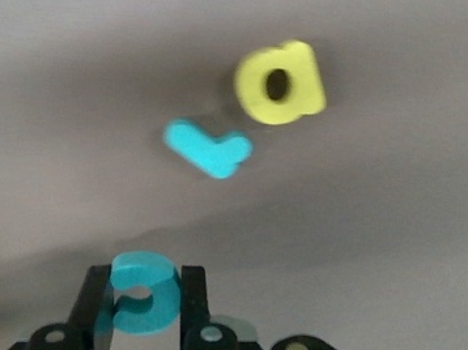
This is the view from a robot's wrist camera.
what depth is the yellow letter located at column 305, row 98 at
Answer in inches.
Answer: 6.4 in from the camera.
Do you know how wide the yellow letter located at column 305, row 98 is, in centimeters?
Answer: About 2.6 cm, judging by the image.
